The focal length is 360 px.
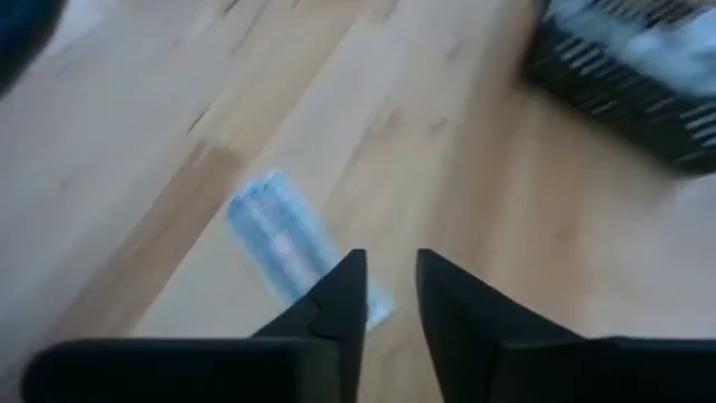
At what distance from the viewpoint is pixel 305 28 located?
25.2 cm

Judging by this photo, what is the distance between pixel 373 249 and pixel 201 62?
0.515ft

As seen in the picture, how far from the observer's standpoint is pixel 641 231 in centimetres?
20.7

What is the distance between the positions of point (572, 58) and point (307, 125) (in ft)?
0.54

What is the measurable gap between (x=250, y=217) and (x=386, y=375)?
94 mm

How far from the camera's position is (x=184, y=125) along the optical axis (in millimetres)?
195

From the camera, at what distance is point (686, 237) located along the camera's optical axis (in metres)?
0.21

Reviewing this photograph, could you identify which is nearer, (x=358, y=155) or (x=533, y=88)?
(x=358, y=155)

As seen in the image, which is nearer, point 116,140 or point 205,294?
point 205,294

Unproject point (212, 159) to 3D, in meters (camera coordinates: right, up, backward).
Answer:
(-0.077, 0.024, -0.187)

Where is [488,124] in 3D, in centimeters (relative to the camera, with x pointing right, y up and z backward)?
(8.2, 5.1, -23.1)

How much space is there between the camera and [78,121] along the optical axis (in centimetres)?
18.7

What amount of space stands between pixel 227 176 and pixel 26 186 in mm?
89

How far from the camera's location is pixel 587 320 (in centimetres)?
17.4

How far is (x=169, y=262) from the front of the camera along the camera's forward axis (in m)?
0.16

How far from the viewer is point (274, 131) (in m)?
0.20

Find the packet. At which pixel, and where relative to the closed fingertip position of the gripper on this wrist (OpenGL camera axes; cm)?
(283, 237), offset (-4.6, 0.4, -6.2)

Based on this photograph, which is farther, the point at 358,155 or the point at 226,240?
the point at 358,155
